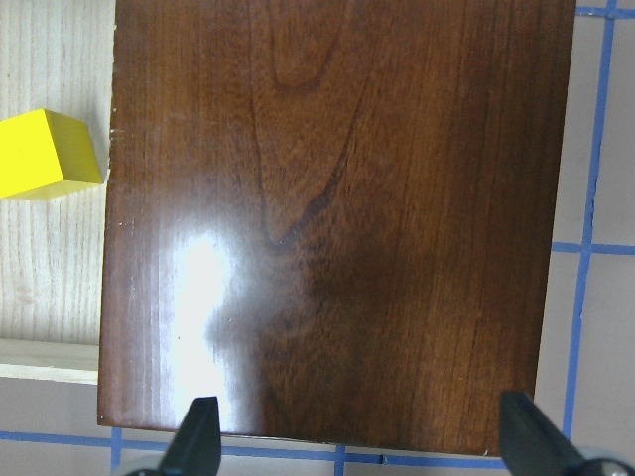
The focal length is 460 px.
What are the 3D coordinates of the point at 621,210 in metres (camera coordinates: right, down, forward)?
(0.316, -0.028, 0.483)

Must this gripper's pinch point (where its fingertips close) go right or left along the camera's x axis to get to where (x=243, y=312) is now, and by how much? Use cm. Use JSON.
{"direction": "left", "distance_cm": 5.7}

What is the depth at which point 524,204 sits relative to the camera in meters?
0.26

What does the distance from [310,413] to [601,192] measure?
39.8 centimetres

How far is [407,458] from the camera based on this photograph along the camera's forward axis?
0.49 metres

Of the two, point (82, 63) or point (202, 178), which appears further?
point (82, 63)

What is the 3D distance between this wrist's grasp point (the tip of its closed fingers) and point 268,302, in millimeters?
117

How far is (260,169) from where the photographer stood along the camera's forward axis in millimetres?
262

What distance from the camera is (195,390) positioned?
269 millimetres

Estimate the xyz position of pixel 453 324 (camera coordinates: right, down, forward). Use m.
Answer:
(0.077, 0.051, 0.268)

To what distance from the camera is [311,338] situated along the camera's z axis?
26.8 cm

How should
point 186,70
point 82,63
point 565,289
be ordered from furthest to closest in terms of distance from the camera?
point 565,289
point 82,63
point 186,70

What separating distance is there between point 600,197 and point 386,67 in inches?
13.58

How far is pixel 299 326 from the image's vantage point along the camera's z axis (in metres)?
0.27

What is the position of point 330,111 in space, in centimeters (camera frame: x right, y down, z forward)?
(0.5, -7.1, 26.1)

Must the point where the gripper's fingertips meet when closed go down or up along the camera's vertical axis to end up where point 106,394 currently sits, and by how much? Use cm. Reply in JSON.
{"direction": "down", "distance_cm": 3.4}

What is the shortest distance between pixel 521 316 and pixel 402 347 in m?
0.07

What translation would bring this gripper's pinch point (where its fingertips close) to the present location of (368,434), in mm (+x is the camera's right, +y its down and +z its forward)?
(16, 59, 111)

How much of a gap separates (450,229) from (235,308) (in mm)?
133

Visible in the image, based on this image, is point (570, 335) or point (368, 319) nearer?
point (368, 319)

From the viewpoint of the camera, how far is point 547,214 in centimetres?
26.4

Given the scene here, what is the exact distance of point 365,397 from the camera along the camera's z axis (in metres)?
0.27

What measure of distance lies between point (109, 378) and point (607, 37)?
1.791 feet

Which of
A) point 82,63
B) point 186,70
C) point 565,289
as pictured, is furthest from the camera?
point 565,289

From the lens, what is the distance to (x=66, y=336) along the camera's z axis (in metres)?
0.35

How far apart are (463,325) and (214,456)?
0.17 meters

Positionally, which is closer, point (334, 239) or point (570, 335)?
point (334, 239)
